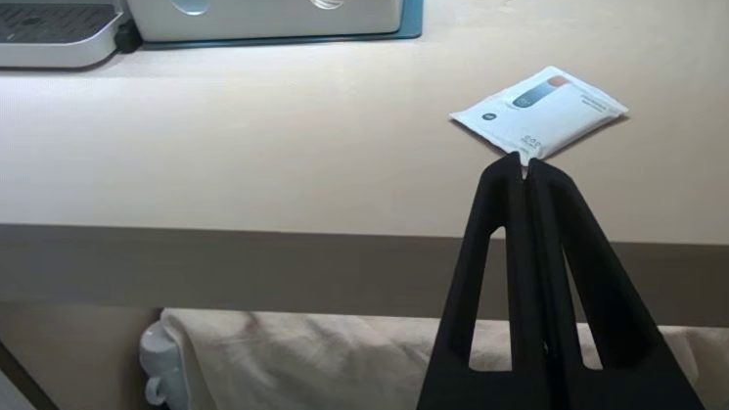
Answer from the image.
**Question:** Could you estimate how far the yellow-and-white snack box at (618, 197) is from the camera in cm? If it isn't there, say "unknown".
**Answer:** unknown

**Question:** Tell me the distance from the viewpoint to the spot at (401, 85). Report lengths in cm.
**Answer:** 60 centimeters

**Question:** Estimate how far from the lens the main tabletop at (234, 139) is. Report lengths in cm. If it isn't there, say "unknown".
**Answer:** 57 centimeters

